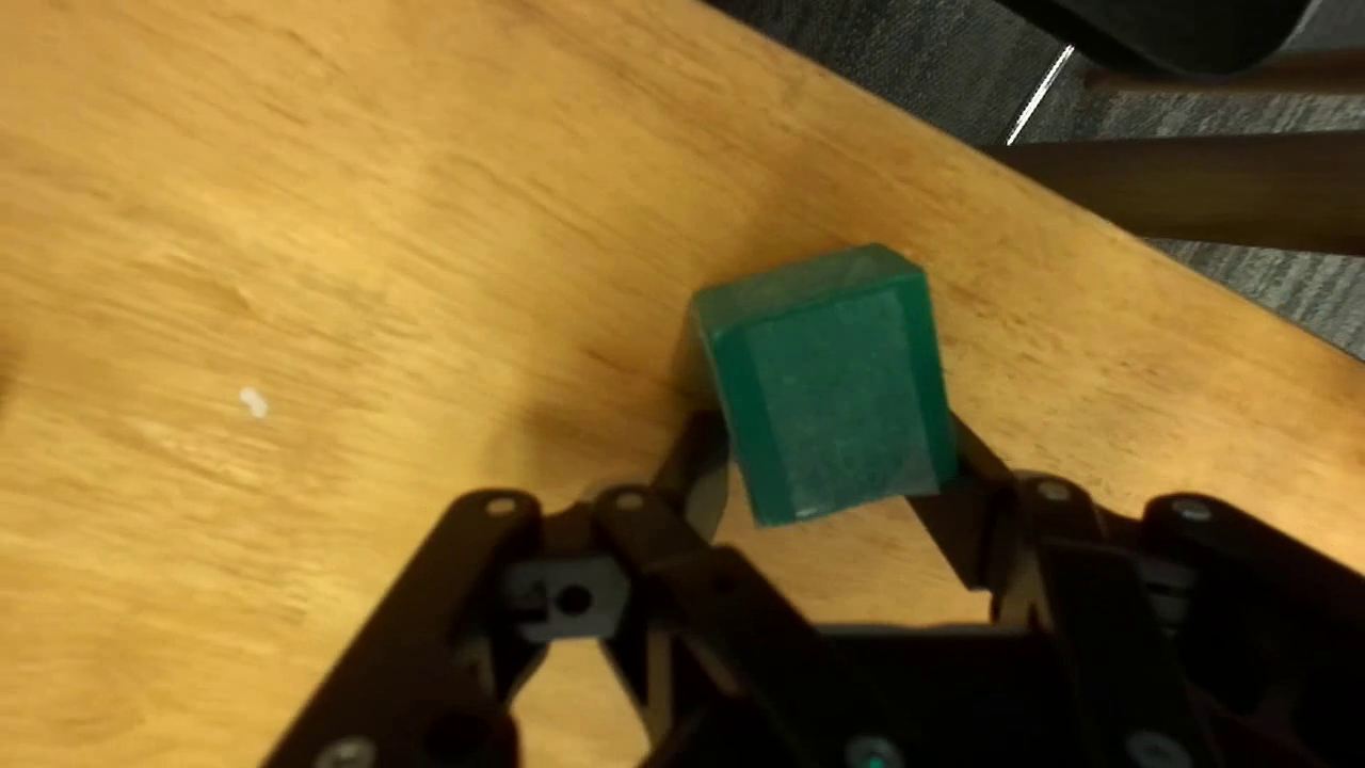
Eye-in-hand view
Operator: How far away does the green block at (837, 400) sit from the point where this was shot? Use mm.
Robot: Roughly 137 mm from the viewpoint.
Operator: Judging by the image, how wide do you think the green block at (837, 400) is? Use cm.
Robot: Around 3.9 cm across.
